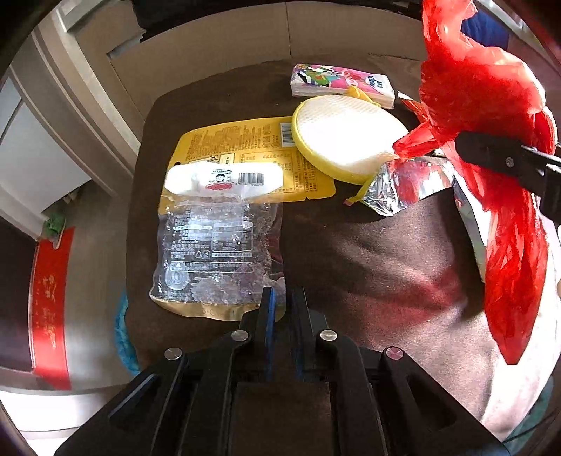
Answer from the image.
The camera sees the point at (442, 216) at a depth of 133 millimetres.
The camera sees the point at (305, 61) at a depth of 246 millimetres.
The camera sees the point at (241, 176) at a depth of 153 millimetres.
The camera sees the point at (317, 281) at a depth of 125 millimetres.
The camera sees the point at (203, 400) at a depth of 46 millimetres.
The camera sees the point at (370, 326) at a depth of 111 millimetres.
